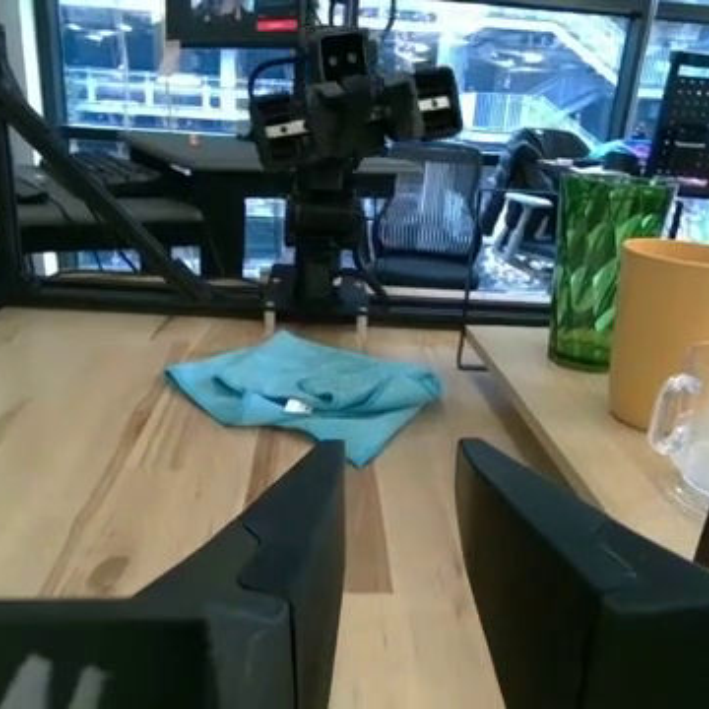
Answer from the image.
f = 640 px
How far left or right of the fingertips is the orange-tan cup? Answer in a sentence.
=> The left/right gap between the gripper fingers and the orange-tan cup measures 19.8 cm right.
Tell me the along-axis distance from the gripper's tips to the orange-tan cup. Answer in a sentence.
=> Projected onto the approach axis, the distance from the fingertips to the orange-tan cup comes to 29.7 cm.
